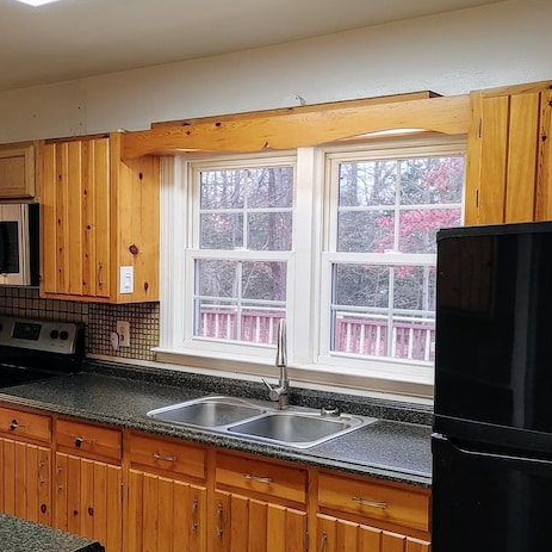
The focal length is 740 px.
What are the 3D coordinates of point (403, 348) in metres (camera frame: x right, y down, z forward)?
(0.52, 0.30, 3.02)

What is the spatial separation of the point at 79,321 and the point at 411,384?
6.27 feet

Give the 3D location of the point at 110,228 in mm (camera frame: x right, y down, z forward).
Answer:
(-764, -220, 3367)

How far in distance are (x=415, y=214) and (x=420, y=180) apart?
13cm

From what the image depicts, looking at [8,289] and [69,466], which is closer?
[69,466]

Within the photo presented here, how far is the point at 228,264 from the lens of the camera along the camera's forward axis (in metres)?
3.50

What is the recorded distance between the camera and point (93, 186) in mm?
3410

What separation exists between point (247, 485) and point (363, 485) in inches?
17.6

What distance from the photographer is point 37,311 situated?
4096mm

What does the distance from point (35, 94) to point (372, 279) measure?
2234mm

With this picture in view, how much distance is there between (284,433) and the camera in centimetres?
296

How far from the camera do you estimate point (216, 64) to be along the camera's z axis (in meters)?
3.37

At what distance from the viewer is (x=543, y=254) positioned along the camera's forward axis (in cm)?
177

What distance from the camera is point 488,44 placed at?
2726 mm

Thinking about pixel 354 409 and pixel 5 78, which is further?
pixel 5 78

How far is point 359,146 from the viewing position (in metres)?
3.05

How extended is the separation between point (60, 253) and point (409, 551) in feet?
7.16

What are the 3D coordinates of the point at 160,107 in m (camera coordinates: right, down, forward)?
(-0.56, -0.81, 3.55)

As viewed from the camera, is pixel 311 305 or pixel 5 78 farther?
pixel 5 78

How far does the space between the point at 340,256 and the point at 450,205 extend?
0.51m

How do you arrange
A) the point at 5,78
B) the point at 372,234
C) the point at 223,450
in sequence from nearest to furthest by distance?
the point at 223,450 < the point at 372,234 < the point at 5,78

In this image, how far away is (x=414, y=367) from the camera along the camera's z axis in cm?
296

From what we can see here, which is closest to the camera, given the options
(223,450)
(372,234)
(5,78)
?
(223,450)
